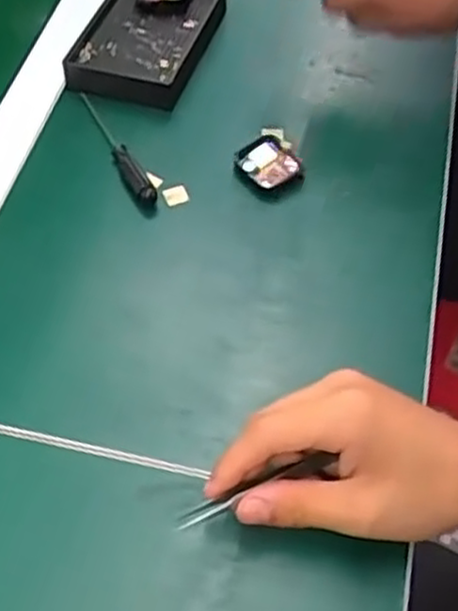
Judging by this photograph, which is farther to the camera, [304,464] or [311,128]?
[311,128]

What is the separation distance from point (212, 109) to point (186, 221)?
0.385ft

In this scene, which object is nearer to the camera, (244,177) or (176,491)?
(176,491)

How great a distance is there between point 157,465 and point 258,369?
0.086m

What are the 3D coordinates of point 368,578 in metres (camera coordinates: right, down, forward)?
(0.070, 0.139, 0.373)

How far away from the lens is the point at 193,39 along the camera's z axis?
623mm

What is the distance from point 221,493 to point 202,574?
4.8 cm

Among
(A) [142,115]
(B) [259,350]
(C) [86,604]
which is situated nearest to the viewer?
(C) [86,604]

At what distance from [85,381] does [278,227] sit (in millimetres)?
167

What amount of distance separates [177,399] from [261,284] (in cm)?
9.7

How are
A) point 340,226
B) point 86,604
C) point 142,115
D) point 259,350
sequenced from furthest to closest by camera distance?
point 142,115, point 340,226, point 259,350, point 86,604

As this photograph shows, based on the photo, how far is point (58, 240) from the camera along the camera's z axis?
1.759 feet

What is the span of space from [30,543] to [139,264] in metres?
0.201

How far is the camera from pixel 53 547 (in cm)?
37.7

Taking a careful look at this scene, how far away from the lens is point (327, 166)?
558 millimetres

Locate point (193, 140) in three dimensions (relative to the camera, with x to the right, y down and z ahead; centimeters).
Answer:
(-2.7, -12.1, 55.7)

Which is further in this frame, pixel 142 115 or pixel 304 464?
pixel 142 115

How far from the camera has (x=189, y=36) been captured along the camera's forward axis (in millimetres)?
620

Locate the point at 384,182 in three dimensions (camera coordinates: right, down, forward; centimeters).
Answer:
(11.2, -8.9, 55.9)

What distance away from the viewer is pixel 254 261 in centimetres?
48.9

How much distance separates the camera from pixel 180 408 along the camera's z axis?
0.426m

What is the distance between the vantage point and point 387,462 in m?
0.337

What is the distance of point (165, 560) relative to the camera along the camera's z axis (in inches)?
14.60
